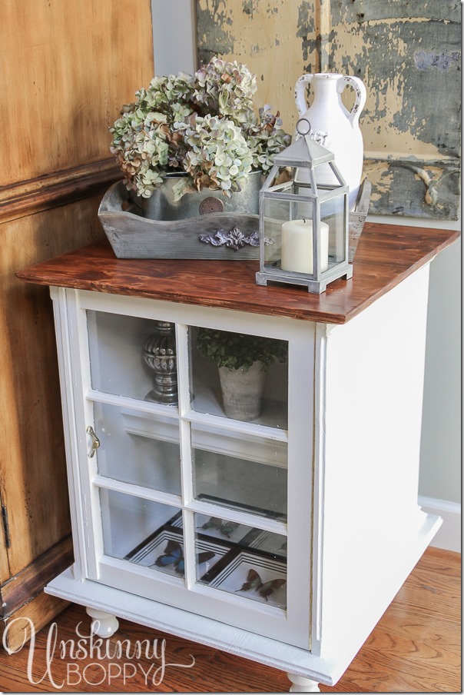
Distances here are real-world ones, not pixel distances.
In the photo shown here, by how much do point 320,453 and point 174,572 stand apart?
1.52 ft

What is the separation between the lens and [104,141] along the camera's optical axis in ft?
5.84

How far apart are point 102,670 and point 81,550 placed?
0.26 m

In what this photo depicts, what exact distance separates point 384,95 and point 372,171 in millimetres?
166

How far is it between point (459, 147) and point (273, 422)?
750 millimetres

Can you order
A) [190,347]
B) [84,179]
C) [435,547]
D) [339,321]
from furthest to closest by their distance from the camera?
1. [435,547]
2. [84,179]
3. [190,347]
4. [339,321]

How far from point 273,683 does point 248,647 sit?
18 centimetres

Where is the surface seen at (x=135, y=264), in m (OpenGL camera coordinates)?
(-0.18, 0.16, -1.52)

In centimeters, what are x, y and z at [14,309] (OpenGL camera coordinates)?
(-44, 8, -162)

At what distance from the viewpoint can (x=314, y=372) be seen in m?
1.32

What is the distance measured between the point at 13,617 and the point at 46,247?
793 mm

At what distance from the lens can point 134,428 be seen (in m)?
1.58

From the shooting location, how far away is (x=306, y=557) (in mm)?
1439

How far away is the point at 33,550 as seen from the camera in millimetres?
1771

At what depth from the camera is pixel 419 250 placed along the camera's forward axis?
1553 millimetres

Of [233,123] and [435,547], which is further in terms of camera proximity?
[435,547]

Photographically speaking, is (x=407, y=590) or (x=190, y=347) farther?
(x=407, y=590)

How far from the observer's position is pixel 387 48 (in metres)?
1.70

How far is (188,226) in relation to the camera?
150 cm

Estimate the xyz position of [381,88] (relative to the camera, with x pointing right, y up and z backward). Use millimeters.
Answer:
(326, 566, -1731)

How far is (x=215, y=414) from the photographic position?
147 cm

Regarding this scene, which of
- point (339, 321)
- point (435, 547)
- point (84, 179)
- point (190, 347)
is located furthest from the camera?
point (435, 547)

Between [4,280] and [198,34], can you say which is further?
[198,34]
